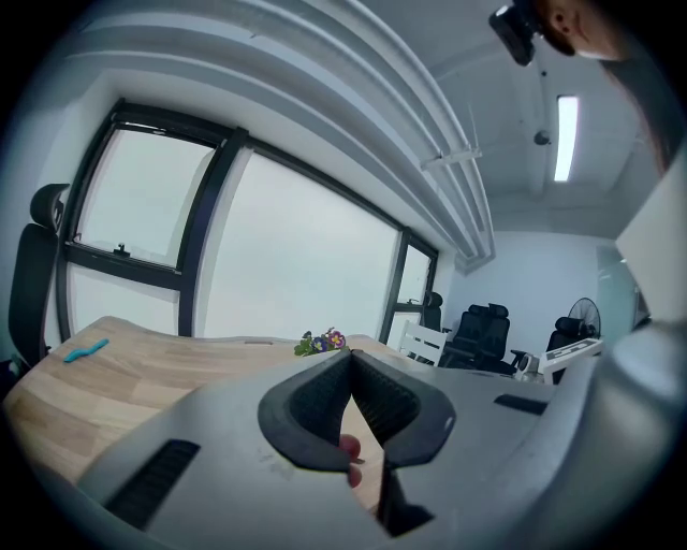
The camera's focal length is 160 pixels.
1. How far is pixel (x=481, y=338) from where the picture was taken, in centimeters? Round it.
Roughly 174 cm
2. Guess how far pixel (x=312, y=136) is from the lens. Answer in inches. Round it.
Roughly 28 in
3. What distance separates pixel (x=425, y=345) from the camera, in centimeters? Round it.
Roughly 114 cm
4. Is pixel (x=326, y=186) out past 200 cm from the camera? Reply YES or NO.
NO
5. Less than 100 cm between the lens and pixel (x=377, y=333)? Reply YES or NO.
NO
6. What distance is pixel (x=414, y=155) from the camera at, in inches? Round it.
Roughly 35 in
